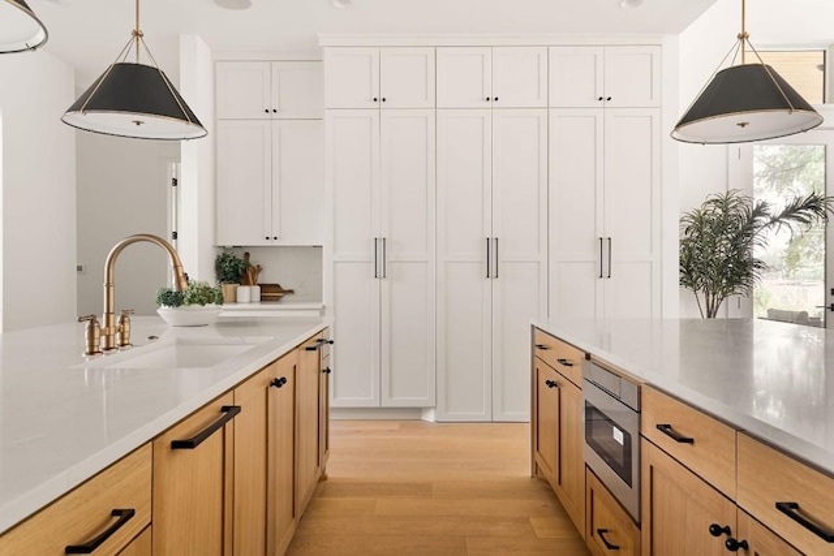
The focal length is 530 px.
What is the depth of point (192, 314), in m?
2.270
